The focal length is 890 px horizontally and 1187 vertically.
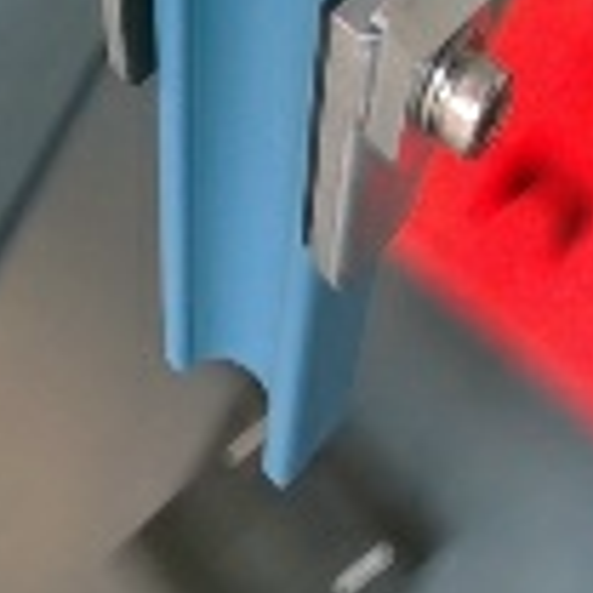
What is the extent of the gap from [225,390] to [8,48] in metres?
0.197

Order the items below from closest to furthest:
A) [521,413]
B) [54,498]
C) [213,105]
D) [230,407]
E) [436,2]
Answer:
1. [436,2]
2. [213,105]
3. [521,413]
4. [230,407]
5. [54,498]

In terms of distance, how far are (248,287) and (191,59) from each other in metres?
0.042

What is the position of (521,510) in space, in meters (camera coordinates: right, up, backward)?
(0.105, -0.076, -0.430)

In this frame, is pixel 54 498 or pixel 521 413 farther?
pixel 54 498

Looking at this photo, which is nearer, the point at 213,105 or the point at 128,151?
the point at 213,105

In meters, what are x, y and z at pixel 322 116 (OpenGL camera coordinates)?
(0.003, 0.017, -0.116)

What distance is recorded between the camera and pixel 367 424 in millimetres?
457

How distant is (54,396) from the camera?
0.517m

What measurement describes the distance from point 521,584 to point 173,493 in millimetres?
184

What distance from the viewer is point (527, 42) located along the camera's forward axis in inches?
15.73

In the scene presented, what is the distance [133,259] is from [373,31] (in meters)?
0.415

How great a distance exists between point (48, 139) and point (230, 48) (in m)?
0.408

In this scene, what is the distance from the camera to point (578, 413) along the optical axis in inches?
16.78

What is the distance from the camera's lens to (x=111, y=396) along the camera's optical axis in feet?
1.657

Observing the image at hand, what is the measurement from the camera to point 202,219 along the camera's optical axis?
0.559ft

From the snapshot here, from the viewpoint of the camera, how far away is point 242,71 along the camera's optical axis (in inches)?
5.86

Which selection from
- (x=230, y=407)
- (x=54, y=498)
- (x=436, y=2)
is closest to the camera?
(x=436, y=2)

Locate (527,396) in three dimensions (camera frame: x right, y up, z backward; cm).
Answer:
(10.8, -3.5, -43.4)

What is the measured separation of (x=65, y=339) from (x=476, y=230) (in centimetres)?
24.9

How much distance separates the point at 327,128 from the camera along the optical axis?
116 mm

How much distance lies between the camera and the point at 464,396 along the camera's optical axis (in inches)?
17.46

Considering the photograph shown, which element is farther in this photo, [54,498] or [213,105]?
[54,498]
